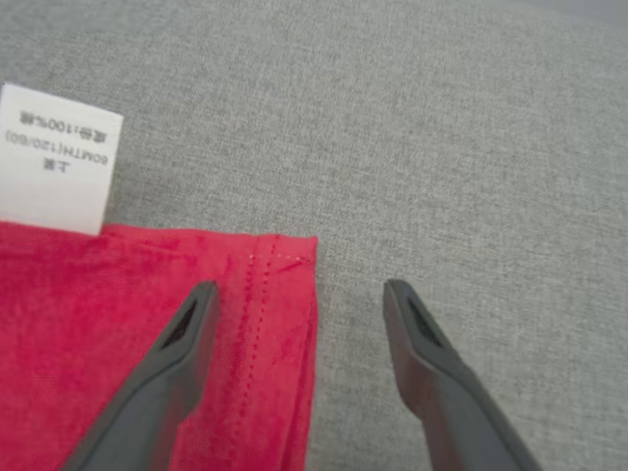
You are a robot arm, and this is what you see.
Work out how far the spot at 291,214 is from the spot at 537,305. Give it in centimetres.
Around 8.1 cm.
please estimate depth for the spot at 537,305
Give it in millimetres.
Around 126 mm.
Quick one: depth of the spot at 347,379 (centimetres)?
Around 10.9 cm.
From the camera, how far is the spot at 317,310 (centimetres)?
Around 11.5 cm.
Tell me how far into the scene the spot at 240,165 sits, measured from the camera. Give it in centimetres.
Around 13.5 cm.
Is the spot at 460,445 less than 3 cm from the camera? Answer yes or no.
No.
